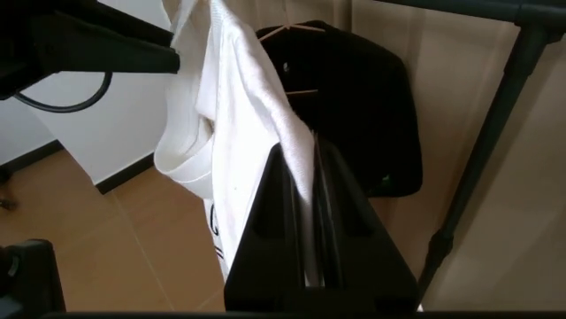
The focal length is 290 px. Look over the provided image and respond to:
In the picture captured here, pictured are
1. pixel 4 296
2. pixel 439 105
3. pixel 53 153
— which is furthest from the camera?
pixel 53 153

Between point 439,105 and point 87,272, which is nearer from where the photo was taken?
point 439,105

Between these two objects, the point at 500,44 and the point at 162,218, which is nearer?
the point at 500,44

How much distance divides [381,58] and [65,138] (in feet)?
6.188

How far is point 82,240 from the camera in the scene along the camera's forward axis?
1.667m

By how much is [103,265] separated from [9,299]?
52.14 inches

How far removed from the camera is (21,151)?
6.952 feet

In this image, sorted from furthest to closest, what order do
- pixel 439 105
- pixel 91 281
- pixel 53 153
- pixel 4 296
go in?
pixel 53 153
pixel 91 281
pixel 439 105
pixel 4 296

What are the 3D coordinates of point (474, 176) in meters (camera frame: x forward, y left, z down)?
(0.360, -0.243, 0.020)

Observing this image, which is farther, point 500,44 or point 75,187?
point 75,187

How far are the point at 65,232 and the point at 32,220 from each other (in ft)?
1.116

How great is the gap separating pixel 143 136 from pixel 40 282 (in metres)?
1.690

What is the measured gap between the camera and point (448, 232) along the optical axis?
45.0 cm

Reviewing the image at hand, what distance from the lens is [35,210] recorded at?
6.211 ft

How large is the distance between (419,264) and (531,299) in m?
0.314

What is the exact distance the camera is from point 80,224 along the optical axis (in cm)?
175.4

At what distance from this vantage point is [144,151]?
201.5 cm

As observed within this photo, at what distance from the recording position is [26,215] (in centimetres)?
187.3

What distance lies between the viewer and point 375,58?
541mm

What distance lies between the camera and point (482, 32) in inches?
16.93

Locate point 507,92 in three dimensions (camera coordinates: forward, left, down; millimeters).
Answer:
(279, -221, -67)

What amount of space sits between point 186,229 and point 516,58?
1.637 metres

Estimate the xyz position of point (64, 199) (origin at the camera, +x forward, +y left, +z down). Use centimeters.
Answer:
(193.4, 151.2, 26.9)
